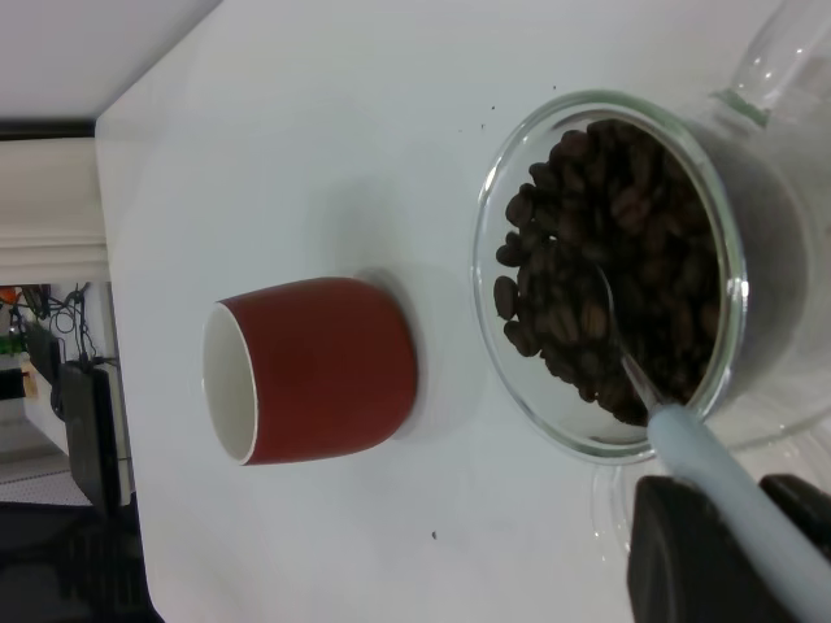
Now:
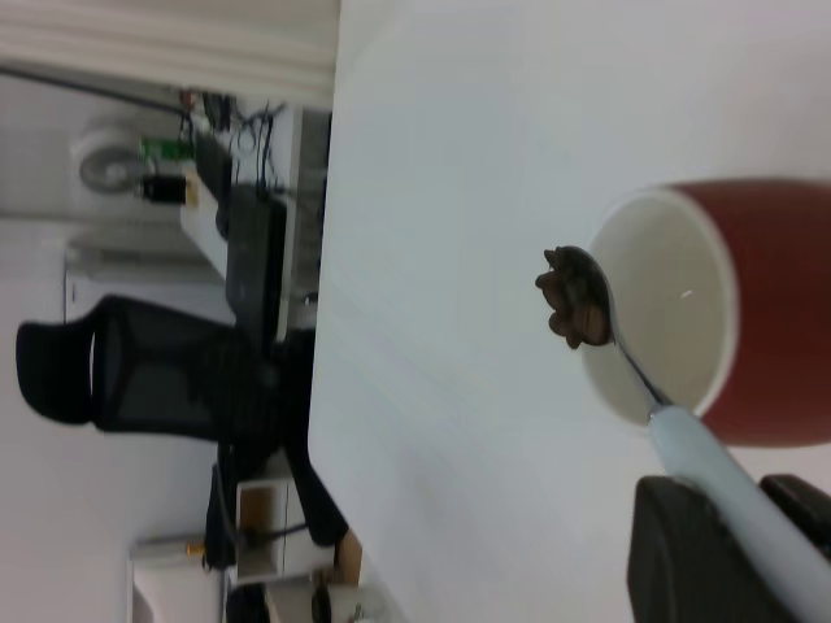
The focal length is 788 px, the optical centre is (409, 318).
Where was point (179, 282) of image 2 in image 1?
[35, 475]
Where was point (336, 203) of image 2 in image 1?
[127, 358]
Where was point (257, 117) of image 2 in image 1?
[71, 298]
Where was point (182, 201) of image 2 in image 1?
[23, 394]
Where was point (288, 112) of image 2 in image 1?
[94, 287]
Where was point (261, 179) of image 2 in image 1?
[83, 353]
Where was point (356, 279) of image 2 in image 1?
[151, 420]
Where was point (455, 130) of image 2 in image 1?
[185, 278]
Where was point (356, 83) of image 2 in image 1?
[120, 255]
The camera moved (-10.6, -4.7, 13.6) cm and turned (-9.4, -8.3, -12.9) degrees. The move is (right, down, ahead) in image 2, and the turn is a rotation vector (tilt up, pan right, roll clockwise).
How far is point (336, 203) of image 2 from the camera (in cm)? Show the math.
Match in image 1: (127, 358)
Lens distortion: small
Corrected for the turn = (127, 358) rotated by (9.4, 8.3, 12.9) degrees = (260, 180)
Parallax in x = 260 - 336 = -76 px
Pixels from centre = 260 - 409 = -149 px
Depth = (focal length * move right - pixels from centre * move ahead) / parallax = (788 * (-10.6) - (-149) * 13.6) / (-76) = (-8352.8 - (-2026.4)) / (-76) = -6326.4 / (-76) = 83.2 cm
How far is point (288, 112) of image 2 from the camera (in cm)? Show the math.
Match in image 1: (94, 287)
Lens distortion: small
Corrected for the turn = (94, 287) rotated by (9.4, 8.3, 12.9) degrees = (242, 104)
Parallax in x = 242 - 288 = -46 px
Pixels from centre = 242 - 409 = -167 px
Depth = (focal length * move right - pixels from centre * move ahead) / parallax = (788 * (-10.6) - (-167) * 13.6) / (-46) = (-8352.8 - (-2271.2)) / (-46) = -6081.6 / (-46) = 132.2 cm
